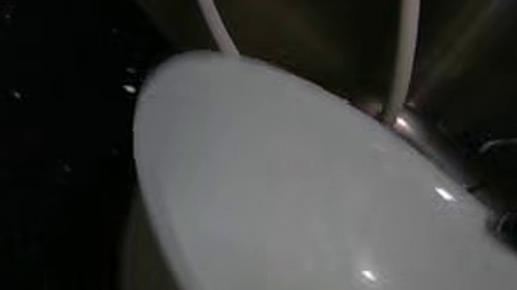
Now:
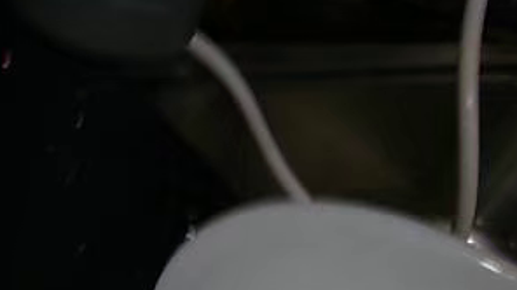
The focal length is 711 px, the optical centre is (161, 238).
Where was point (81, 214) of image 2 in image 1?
[14, 66]
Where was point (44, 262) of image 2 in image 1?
out of view
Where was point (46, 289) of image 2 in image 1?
out of view
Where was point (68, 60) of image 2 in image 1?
out of view
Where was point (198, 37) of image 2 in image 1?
out of view
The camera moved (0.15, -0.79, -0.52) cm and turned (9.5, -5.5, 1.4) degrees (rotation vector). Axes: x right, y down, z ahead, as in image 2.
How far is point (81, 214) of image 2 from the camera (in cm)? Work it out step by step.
Match in image 1: (14, 66)
Lens distortion: small
With the camera's turn undone = (14, 66) rotated by (-9.5, 5.5, -1.4) degrees = (84, 191)
Parallax in y = 191 - 214 = -23 px
Pixels from centre = 191 - 238 = -47 px
Depth = (focal length × move down - pixels from centre × move ahead) / parallax = (711 × (-0.79) - (-47) × (-0.52)) / (-23) = (-561.69 - 24.44) / (-23) = -586.13 / (-23) = 25.5 cm
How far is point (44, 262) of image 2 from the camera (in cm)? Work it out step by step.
Match in image 1: out of view, so can't triangulate
Depth ≈ 23.5 cm
